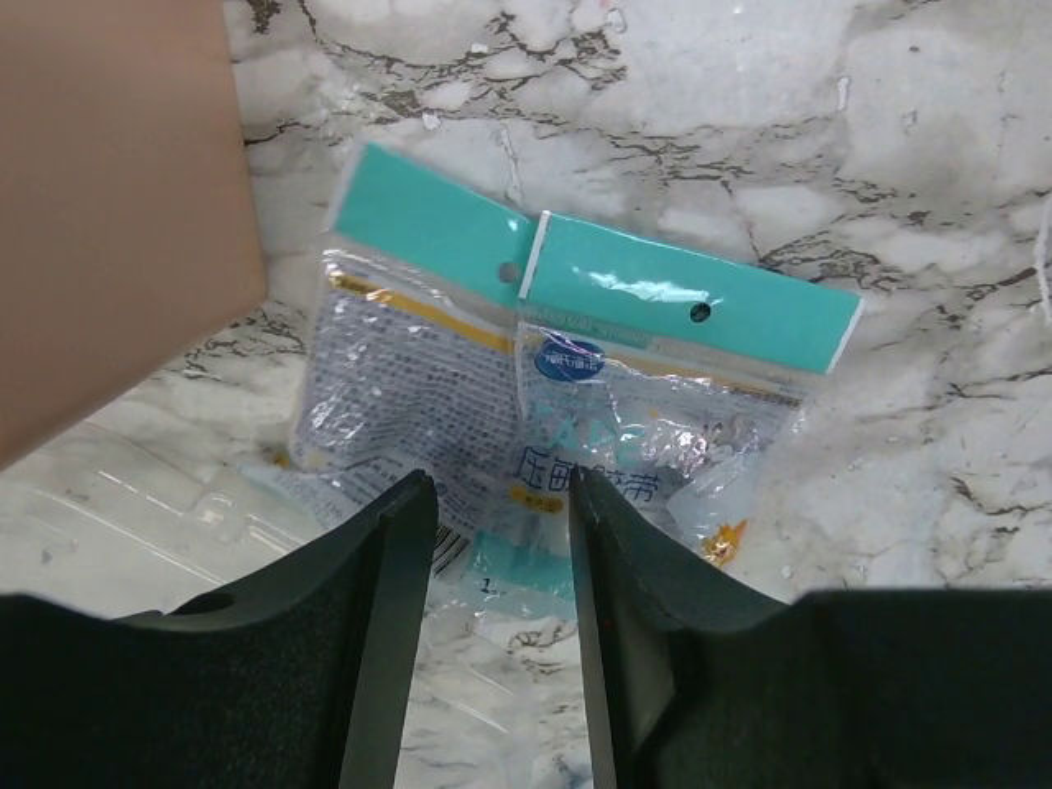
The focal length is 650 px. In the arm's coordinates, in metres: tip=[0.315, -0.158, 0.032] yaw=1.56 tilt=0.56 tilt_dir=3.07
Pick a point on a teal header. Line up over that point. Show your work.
Teal header: at (406, 212)
Spot straight below the gripper: (500, 479)
Error right in the image ≈ -0.020 m
Error up in the image ≈ 0.060 m
Image right, in the arm's axes = (cos(yaw), sin(yaw)) = (cos(1.56), sin(1.56)) = (0.011, 1.000)
Image up, in the arm's axes = (-sin(yaw), cos(yaw)) = (-1.000, 0.011)
Move = error right · image right + error up · image up = -0.020 · (0.011, 1.000) + 0.060 · (-1.000, 0.011) = (-0.060, -0.019) m
Target = tip + move = (0.315, -0.158) + (-0.060, -0.019) = (0.255, -0.177) m
Length of the move = √((-0.060)² + (-0.019)²) = 0.063 m
Lined up before moving (within 0.02 m)? 0.063 ≥ 0.02, so no
